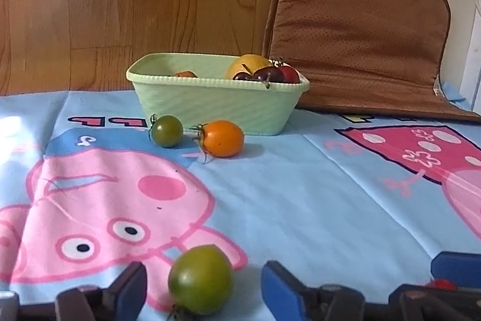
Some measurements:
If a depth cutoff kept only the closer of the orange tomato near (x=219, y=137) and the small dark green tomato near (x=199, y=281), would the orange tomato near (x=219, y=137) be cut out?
yes
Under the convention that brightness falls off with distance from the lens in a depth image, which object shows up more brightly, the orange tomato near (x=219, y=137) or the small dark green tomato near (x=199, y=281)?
the small dark green tomato
